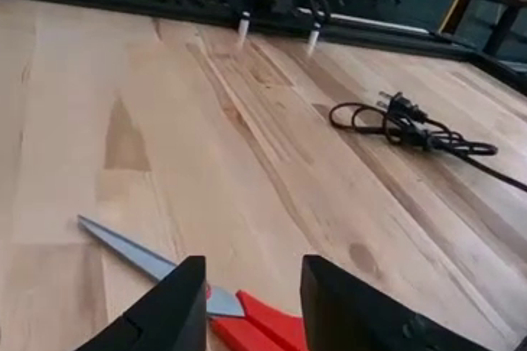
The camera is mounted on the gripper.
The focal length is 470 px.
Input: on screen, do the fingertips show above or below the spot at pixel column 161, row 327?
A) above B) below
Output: A
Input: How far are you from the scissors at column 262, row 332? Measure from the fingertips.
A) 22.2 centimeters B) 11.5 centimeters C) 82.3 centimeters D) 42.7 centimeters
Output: B
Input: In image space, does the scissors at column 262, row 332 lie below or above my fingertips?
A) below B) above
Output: A
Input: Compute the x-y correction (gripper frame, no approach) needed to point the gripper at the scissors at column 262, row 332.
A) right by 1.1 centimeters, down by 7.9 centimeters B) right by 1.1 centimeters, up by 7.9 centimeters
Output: A
